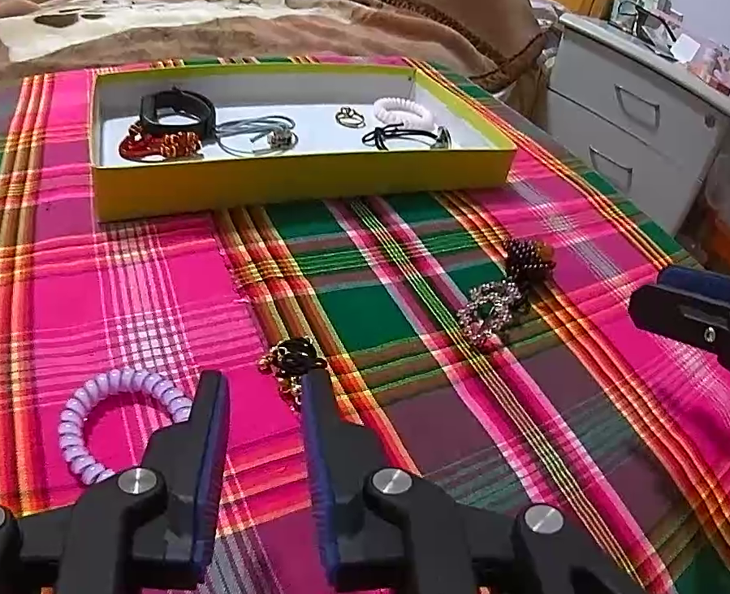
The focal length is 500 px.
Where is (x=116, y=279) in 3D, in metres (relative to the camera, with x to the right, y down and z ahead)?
(-0.115, -0.007, 0.213)

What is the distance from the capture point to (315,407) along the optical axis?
0.340 ft

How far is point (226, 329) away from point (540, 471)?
0.15 metres

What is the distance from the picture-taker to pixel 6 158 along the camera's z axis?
26.2 centimetres

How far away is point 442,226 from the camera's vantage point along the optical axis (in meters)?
0.30

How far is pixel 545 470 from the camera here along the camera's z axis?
0.19 metres

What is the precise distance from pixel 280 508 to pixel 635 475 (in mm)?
158

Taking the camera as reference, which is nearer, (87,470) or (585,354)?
(87,470)

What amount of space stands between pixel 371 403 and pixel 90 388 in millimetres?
109

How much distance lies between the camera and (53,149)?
0.28 metres

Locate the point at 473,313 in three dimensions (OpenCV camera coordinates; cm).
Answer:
(5.5, 0.9, 25.0)

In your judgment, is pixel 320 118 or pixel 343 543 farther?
pixel 320 118

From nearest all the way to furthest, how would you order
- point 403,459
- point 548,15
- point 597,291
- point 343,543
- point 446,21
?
point 343,543 < point 403,459 < point 597,291 < point 446,21 < point 548,15

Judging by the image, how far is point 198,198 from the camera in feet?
0.83

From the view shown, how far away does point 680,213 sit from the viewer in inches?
33.56

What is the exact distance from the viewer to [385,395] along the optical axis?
203mm

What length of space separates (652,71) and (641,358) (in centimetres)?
80.1

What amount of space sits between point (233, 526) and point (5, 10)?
100.8cm

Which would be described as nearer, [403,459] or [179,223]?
[403,459]

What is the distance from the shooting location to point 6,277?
0.19m

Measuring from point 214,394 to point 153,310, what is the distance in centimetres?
12.2

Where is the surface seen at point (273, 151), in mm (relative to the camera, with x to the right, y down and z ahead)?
(-61, -98, 323)

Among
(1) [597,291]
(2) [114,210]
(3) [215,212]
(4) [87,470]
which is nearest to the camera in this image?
(4) [87,470]
